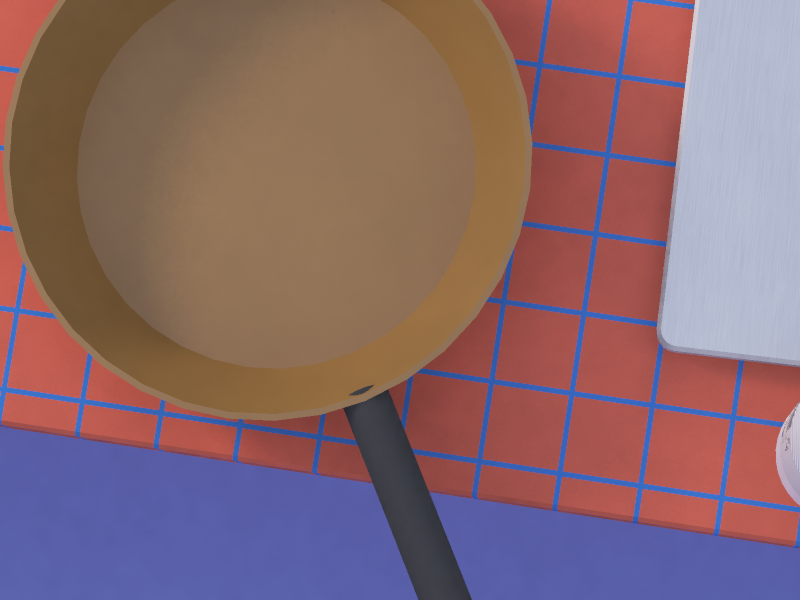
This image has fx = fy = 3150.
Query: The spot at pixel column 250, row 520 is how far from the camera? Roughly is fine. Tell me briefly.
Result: Roughly 2.1 meters from the viewpoint.
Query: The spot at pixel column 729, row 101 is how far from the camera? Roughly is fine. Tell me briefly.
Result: Roughly 1.4 meters from the viewpoint.
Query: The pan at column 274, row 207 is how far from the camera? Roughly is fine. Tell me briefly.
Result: Roughly 1.5 meters from the viewpoint.
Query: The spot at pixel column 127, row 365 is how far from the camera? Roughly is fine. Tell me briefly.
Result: Roughly 1.4 meters from the viewpoint.
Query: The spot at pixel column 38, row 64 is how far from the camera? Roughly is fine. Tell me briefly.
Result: Roughly 1.4 meters from the viewpoint.
